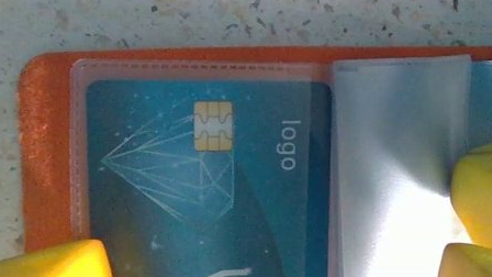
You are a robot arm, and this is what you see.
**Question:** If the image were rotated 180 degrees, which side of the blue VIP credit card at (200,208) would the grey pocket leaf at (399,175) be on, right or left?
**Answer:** left

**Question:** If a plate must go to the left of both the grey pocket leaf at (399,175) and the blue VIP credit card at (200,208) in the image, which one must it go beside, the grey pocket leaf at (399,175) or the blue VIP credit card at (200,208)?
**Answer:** the blue VIP credit card

